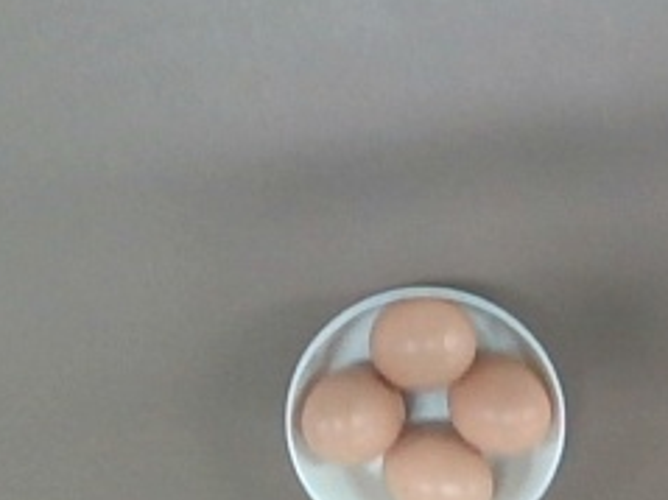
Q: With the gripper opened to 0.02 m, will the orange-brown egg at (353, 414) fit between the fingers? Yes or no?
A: no
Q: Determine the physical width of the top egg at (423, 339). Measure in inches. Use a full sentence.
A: To fit around the top egg at (423, 339), the fingers should spread 1.8 in.
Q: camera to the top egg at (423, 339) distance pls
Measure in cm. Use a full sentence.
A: The top egg at (423, 339) is at a depth of 45.7 cm.
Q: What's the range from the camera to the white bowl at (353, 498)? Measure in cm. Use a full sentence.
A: Measured from the camera, the white bowl at (353, 498) is 47.9 cm away.
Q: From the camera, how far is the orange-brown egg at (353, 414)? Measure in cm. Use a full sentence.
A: Seen from the camera, the orange-brown egg at (353, 414) lies at a depth of 45.8 cm.
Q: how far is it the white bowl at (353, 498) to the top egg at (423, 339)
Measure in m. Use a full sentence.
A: The Euclidean distance from the white bowl at (353, 498) to the top egg at (423, 339) measures 0.082 m.
